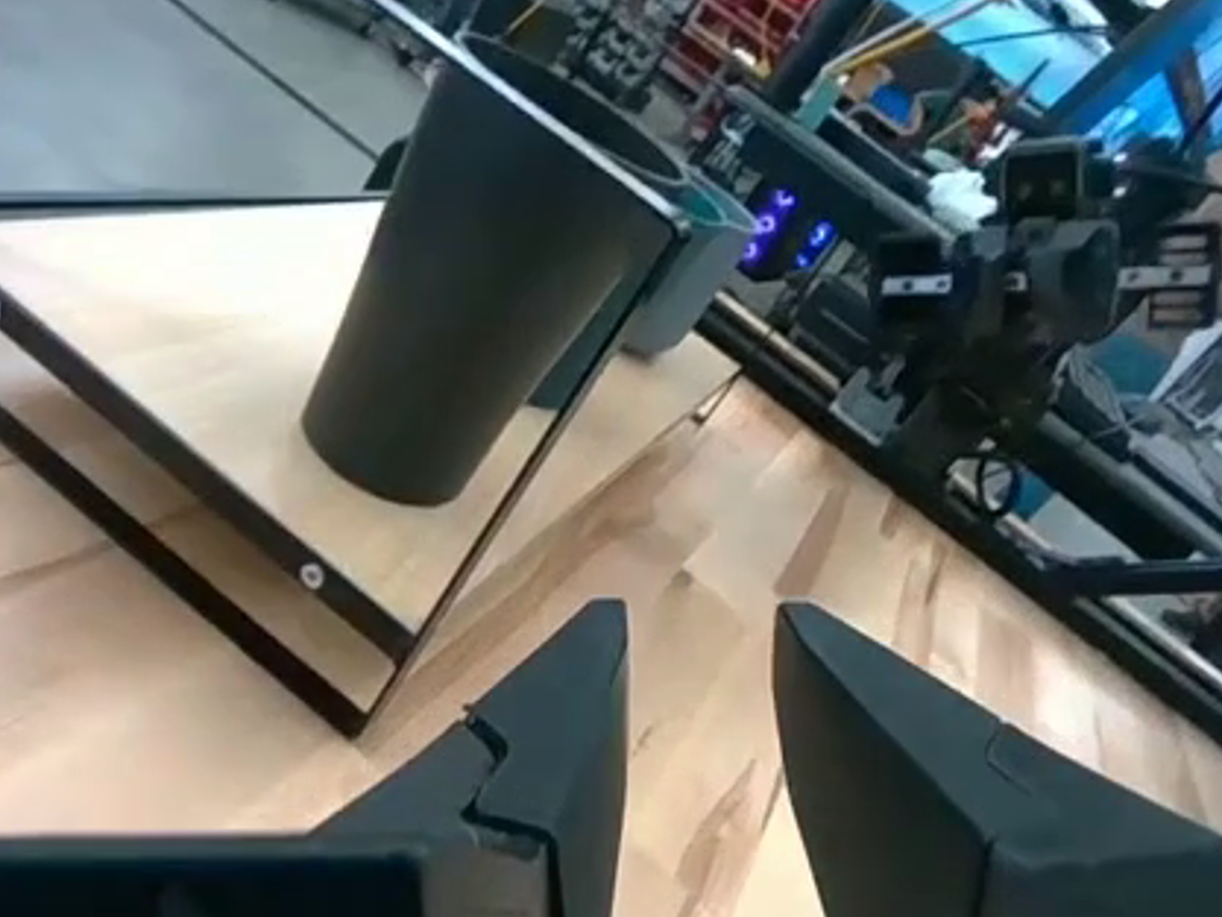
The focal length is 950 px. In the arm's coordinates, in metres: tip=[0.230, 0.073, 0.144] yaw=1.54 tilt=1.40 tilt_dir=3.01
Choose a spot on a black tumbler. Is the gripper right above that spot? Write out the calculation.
Black tumbler: pixel (514, 232)
Going straight down, the gripper lands: below the image
Error right in the image ~ -0.031 m
Error up in the image ~ 0.172 m
Image right, in the arm's axes = (cos(yaw), sin(yaw)) = (cos(1.54), sin(1.54)) = (0.031, 1.000)
Image up, in the arm's axes = (-sin(yaw), cos(yaw)) = (-1.000, 0.031)
Move = error right * image right + error up * image up = -0.031 * (0.031, 1.000) + 0.172 * (-1.000, 0.031) = (-0.173, -0.026) m
Goal = tip + move = (0.230, 0.073) + (-0.173, -0.026) = (0.057, 0.047) m
Length of the move = sqrt((-0.173)**2 + (-0.026)**2) = 0.175 m
Lined up (within 0.02 m)? 0.175 >= 0.02, so no
